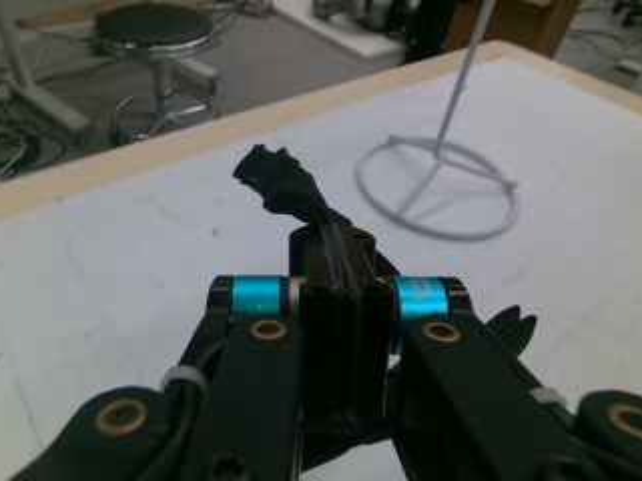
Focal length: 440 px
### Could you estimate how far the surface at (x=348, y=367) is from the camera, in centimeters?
8.4

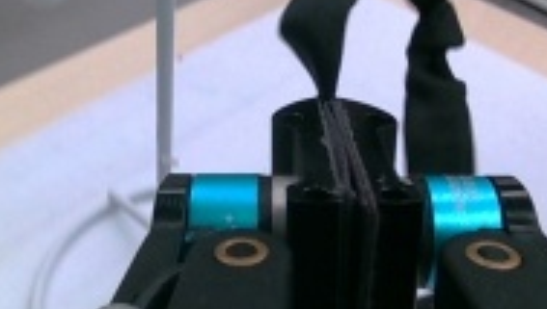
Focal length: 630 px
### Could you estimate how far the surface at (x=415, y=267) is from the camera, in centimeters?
8.2

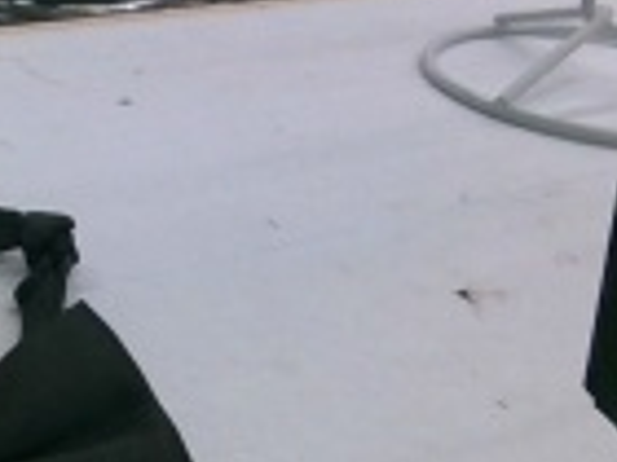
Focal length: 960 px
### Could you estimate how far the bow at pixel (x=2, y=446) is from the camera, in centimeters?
16.3

